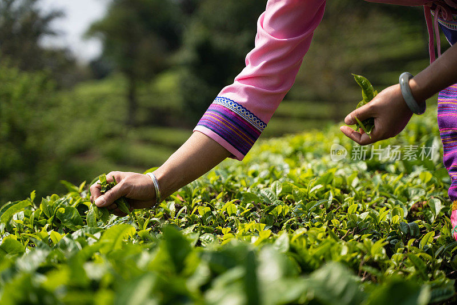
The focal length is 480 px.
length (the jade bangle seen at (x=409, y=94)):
2.9 in
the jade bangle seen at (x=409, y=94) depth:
31.5 in
